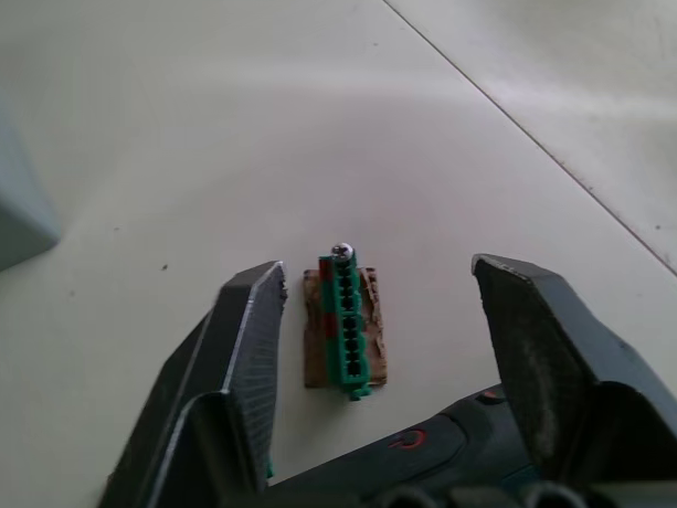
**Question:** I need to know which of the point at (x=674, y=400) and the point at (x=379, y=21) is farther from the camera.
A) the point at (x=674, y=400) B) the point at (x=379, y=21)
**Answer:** B)

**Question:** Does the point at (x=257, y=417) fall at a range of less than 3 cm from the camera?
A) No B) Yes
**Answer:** A)

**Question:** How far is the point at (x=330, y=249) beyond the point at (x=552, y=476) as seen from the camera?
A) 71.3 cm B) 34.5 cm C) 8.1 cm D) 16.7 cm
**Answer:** C)

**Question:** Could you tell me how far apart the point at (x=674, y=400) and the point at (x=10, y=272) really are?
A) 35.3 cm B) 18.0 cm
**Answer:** B)

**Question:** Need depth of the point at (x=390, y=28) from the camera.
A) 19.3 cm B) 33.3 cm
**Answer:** A)

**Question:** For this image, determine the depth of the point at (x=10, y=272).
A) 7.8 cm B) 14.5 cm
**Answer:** B)

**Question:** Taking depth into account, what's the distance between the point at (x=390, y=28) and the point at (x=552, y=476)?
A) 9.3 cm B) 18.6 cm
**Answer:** B)

